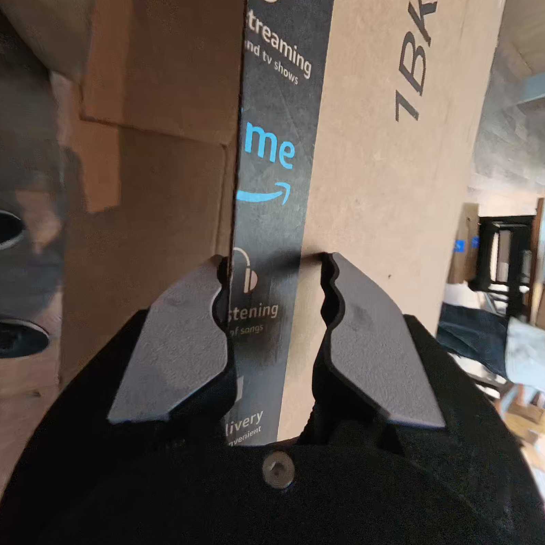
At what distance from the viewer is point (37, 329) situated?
3.068 ft

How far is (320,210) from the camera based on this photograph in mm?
133

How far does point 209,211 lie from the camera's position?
19.6 cm

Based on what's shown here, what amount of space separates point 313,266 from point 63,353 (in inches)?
10.12

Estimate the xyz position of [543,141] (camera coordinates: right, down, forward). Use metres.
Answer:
(4.490, -2.174, 4.503)

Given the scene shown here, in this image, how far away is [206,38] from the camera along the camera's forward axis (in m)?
0.164

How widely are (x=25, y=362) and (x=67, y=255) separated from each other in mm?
1024

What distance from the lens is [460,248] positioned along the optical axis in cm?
158.9

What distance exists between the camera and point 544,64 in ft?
11.422

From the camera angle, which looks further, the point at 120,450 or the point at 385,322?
the point at 385,322

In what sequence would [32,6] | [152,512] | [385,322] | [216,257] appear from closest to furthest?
1. [152,512]
2. [385,322]
3. [216,257]
4. [32,6]

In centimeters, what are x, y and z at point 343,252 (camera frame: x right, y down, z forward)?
(4.0, -1.1, 15.3)

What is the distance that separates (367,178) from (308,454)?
0.147m

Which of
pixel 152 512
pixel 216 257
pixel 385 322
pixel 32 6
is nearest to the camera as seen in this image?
pixel 152 512

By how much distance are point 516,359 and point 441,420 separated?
5.981 ft

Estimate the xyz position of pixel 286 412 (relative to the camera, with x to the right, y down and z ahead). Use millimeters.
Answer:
(7, 74, 145)

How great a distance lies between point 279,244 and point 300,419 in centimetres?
10.4

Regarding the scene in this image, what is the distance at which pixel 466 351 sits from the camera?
1.582 m

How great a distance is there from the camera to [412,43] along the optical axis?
169 mm

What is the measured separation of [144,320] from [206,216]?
12.2 cm

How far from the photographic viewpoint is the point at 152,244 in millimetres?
203

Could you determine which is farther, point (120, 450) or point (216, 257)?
point (216, 257)
